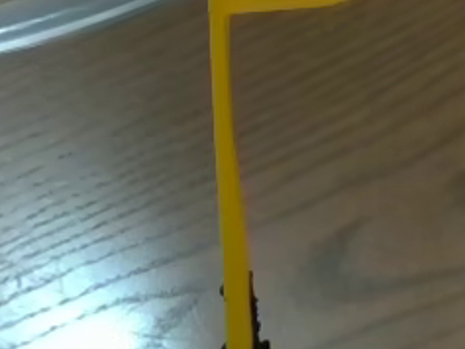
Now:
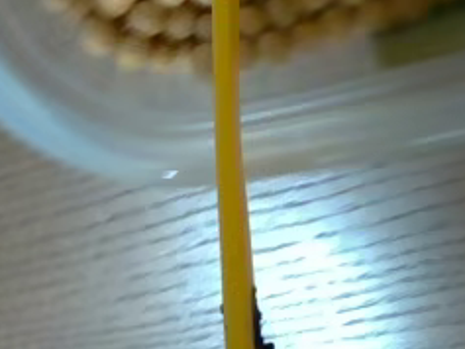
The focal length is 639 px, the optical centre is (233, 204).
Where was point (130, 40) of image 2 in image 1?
out of view
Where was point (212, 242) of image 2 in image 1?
out of view
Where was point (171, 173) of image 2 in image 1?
out of view
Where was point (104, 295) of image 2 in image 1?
out of view
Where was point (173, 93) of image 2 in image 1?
out of view
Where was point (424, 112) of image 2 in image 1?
out of view
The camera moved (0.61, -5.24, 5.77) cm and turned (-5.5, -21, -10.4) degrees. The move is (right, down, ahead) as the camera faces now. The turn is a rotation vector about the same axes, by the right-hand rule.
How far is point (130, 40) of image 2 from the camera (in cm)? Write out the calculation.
Same point in image 1: out of view, so can't triangulate
Estimated depth ≈ 10.9 cm
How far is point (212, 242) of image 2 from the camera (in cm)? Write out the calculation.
Same point in image 1: out of view, so can't triangulate
Estimated depth ≈ 18.5 cm
